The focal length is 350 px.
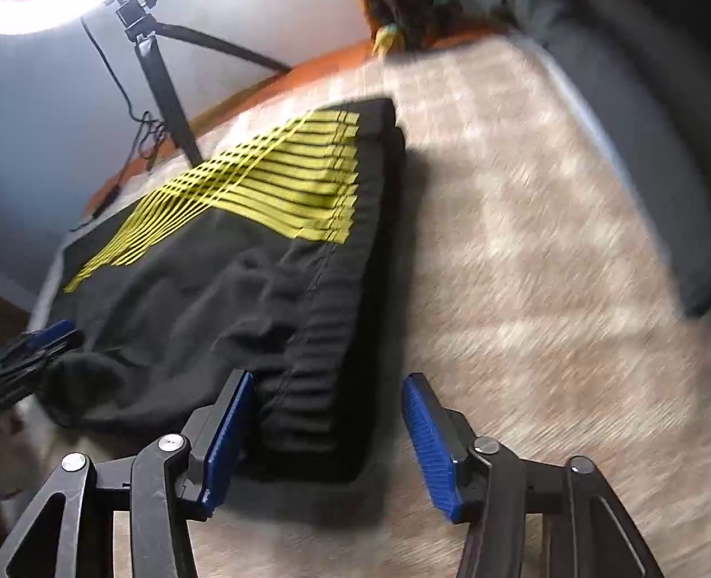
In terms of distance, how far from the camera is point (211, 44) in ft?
0.82

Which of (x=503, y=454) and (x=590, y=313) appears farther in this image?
(x=590, y=313)

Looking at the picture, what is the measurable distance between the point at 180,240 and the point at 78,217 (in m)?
0.69

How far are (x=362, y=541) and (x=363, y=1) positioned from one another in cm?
35.1

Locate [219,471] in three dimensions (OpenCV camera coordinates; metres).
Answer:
(-0.032, 0.044, 0.070)

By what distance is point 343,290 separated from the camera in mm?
115

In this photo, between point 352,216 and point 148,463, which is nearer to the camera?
point 148,463

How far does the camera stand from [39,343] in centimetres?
21.1

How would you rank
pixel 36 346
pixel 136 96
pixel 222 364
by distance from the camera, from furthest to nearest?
pixel 136 96, pixel 36 346, pixel 222 364

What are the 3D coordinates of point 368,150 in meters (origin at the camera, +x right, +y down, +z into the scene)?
(0.006, -0.058, 0.138)

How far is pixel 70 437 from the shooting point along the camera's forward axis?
0.590 ft

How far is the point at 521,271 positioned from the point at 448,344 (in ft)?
0.12

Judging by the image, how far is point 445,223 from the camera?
13.8 cm

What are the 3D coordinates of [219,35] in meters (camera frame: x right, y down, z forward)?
(-0.135, -0.266, 0.267)

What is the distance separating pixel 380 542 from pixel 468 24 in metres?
0.33

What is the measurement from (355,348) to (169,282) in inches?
5.46

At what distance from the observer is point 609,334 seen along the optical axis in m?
0.09

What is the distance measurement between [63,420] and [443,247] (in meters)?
0.28

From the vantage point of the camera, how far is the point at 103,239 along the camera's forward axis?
0.28 metres

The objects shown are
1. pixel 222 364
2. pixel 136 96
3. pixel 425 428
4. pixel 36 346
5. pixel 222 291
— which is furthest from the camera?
pixel 136 96

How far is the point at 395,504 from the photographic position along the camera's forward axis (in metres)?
0.10

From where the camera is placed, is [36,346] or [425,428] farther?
[36,346]

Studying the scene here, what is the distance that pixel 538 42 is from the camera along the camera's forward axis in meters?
0.14
